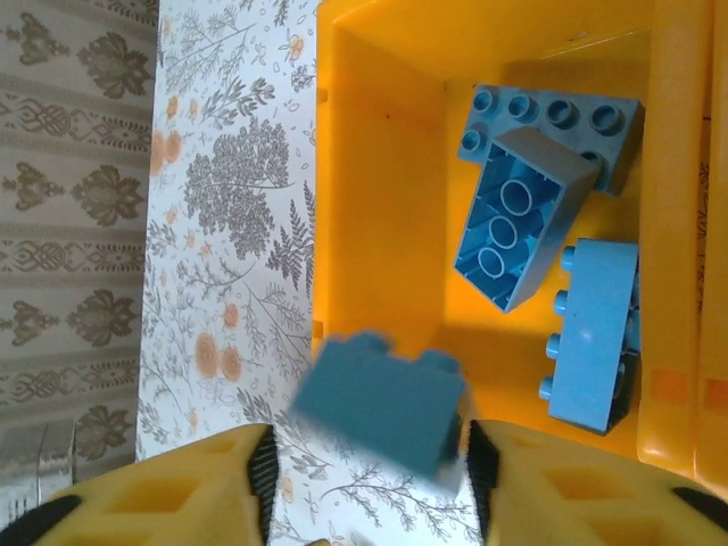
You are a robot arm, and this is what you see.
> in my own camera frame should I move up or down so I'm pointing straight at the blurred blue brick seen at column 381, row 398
up
